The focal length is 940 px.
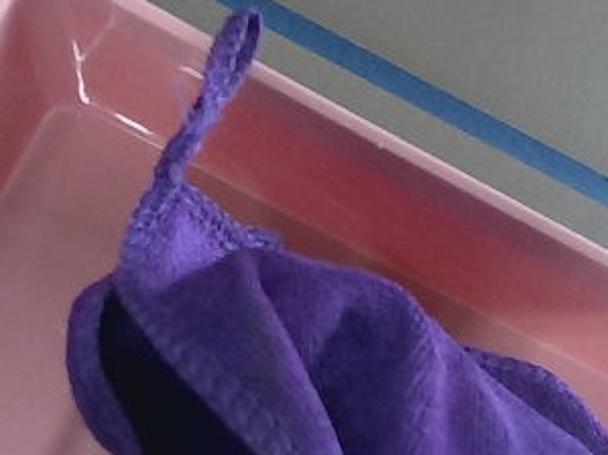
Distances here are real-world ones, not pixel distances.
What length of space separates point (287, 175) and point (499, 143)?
11.3 centimetres

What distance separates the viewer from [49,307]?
310mm

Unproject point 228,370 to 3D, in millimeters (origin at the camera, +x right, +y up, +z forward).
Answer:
(-13, -24, 161)

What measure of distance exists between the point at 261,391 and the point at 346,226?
0.482ft

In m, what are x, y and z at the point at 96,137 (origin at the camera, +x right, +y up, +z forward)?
(-0.070, 0.031, 0.315)

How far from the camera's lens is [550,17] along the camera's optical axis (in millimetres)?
366

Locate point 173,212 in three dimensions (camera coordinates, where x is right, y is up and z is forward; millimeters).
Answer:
(-28, 3, 204)

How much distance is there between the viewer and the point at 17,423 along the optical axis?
1.008 feet

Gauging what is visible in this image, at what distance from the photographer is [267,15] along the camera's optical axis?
0.341 metres

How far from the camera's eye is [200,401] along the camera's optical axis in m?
0.165

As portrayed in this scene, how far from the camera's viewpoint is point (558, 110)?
1.193ft

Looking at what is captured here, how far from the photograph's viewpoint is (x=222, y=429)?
163 mm

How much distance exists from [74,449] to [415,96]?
0.174 metres

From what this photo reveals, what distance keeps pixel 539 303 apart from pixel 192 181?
118 millimetres

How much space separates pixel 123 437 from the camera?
17.1 cm

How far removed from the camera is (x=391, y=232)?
0.289 metres

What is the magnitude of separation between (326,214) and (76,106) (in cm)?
9.2

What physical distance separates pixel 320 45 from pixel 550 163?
10.0cm
